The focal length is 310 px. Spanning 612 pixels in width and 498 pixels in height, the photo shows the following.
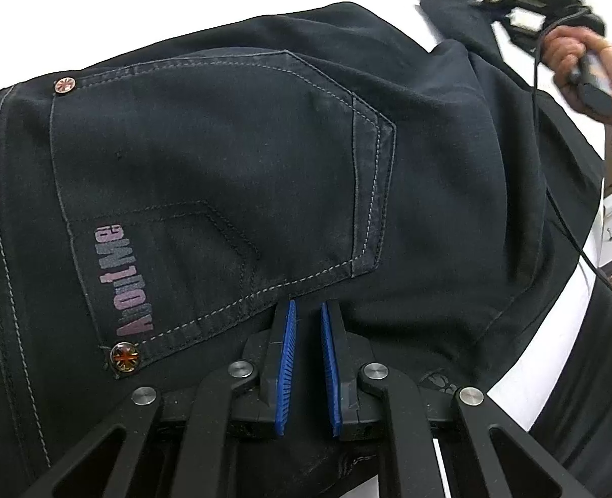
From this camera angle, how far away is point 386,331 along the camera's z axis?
131 mm

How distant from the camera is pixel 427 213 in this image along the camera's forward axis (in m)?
0.14

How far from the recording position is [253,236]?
0.387 feet

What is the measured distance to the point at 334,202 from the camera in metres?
0.13

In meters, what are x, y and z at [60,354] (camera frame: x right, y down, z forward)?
(-0.088, 0.039, 0.082)

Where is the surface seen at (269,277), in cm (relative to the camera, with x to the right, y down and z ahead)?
(-1.4, 1.1, 12.0)

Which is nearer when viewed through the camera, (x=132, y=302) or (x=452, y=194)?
(x=132, y=302)

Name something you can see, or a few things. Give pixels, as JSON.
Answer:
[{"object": "cable", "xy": [589, 263]}]

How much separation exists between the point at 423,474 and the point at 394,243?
0.11 m

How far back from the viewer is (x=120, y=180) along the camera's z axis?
0.10 metres

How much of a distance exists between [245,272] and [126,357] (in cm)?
5.5

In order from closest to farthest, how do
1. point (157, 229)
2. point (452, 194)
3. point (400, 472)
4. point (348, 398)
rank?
point (400, 472), point (348, 398), point (157, 229), point (452, 194)

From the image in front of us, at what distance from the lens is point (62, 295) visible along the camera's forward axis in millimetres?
87

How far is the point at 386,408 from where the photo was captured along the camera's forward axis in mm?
68

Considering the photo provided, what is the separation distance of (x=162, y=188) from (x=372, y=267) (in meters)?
0.09

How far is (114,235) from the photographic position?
3.87 inches

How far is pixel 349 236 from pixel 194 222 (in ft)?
0.21

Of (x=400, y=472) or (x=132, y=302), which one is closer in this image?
(x=400, y=472)
